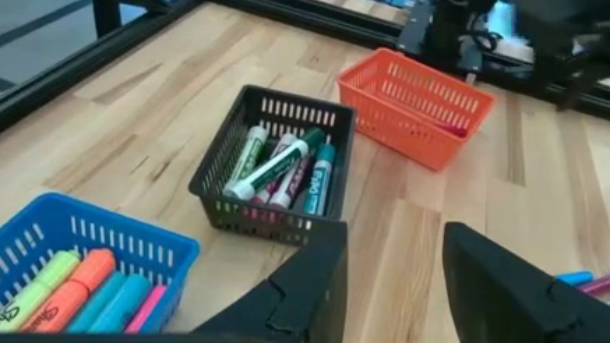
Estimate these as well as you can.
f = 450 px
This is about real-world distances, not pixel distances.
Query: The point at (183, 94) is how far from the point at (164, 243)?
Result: About 0.256 metres apart.
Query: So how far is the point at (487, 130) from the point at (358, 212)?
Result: I'd say 0.239 metres.
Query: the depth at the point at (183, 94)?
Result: Looks like 0.518 metres.
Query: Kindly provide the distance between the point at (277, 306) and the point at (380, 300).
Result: I get 0.297 metres.
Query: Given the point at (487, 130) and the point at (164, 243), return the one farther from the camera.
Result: The point at (487, 130) is deeper.
